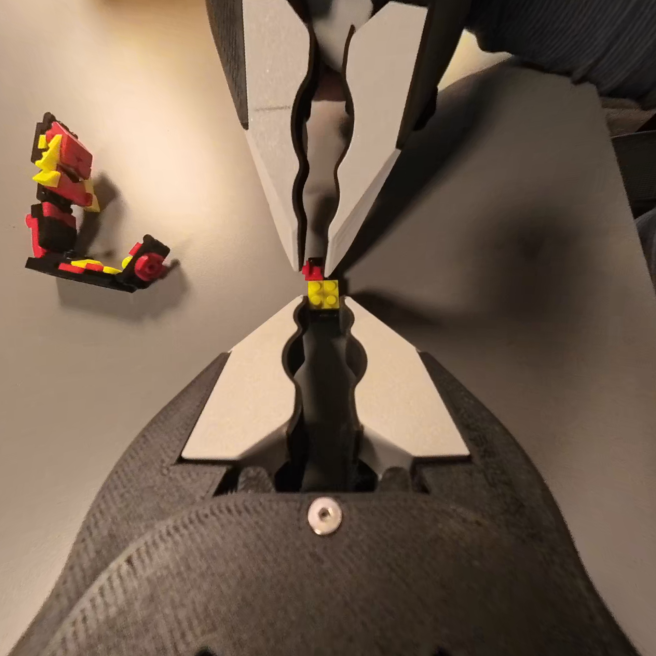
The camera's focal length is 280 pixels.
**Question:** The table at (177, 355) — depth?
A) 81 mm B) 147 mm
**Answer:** B)

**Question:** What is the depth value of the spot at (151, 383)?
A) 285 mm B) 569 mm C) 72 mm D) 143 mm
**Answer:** D)

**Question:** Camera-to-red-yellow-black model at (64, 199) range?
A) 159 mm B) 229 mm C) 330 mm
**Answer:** A)

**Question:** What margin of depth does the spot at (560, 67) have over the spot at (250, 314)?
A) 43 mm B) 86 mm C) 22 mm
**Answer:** A)

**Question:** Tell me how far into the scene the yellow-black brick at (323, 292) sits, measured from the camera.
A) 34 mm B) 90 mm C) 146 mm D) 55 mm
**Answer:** C)

